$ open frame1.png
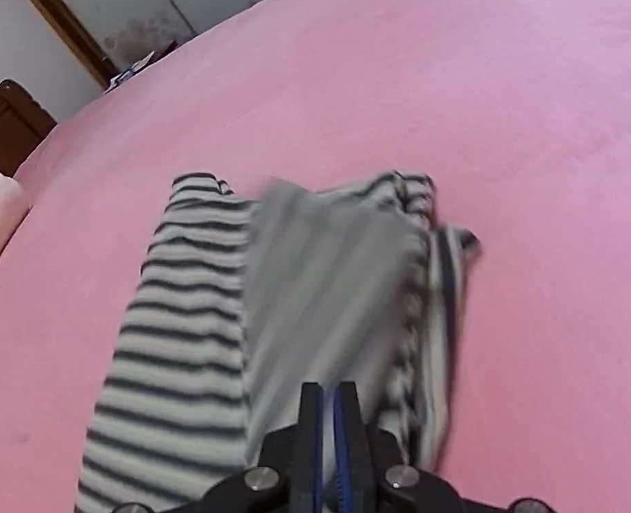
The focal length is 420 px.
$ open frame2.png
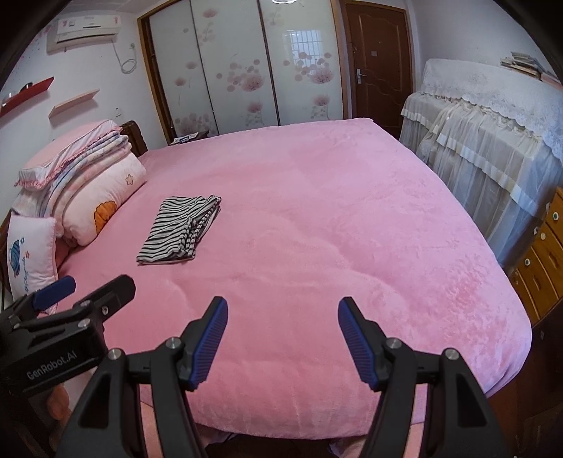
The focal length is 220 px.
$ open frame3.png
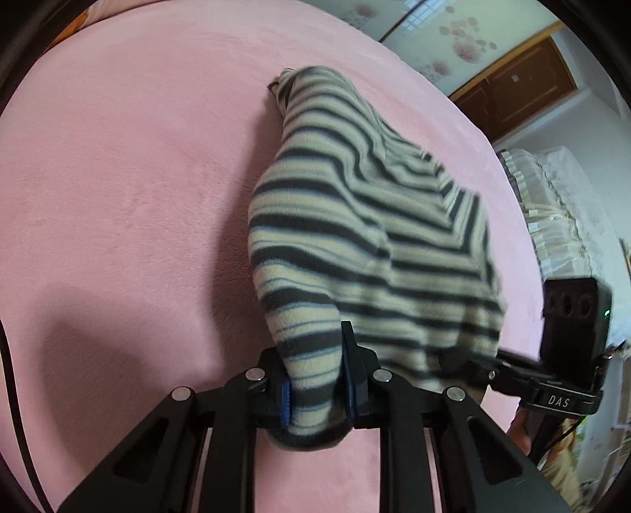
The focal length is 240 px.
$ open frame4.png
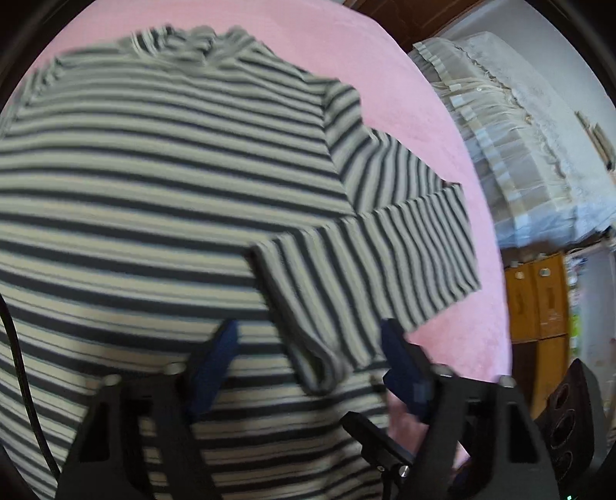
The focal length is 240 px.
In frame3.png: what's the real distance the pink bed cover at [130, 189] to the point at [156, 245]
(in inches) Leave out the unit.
1.9
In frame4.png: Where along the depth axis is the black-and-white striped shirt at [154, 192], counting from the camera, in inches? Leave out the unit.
4.4
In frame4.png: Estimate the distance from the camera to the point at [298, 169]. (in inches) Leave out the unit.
6.5
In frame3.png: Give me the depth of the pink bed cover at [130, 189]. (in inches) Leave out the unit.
5.0
